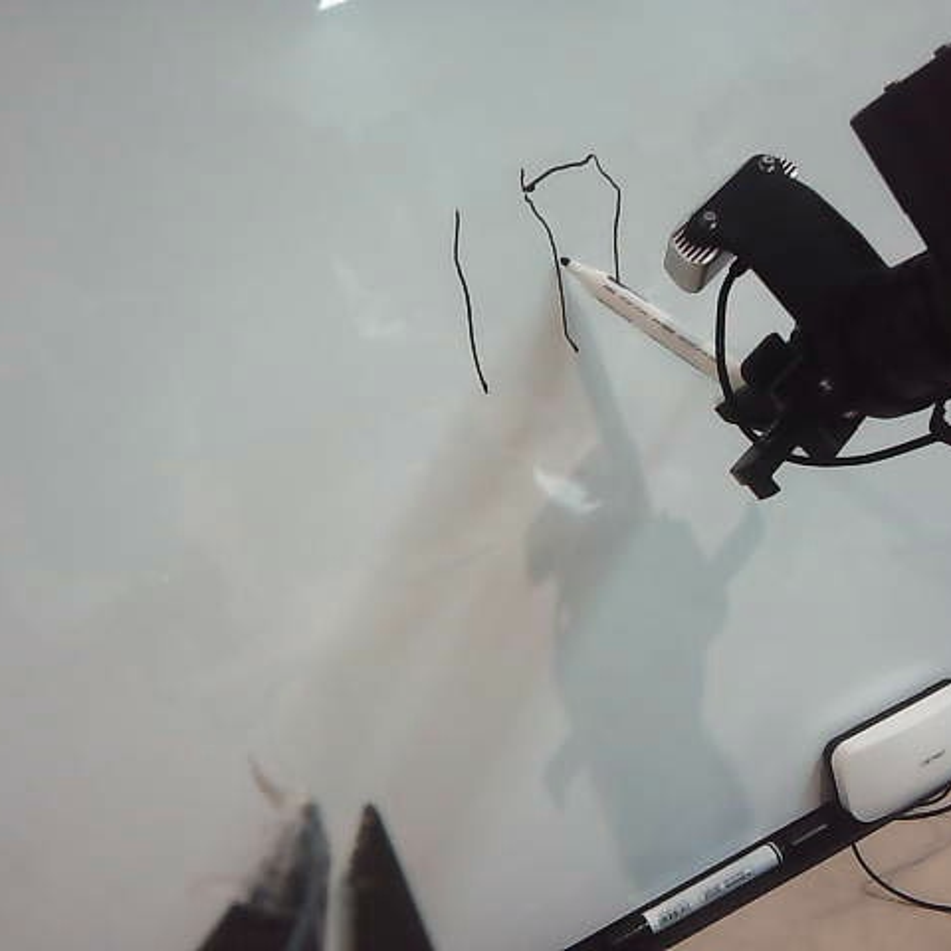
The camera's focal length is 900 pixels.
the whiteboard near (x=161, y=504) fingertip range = 40.7 centimeters
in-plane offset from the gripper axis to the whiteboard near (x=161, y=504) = 13.4 centimeters to the left; 16.5 centimeters down
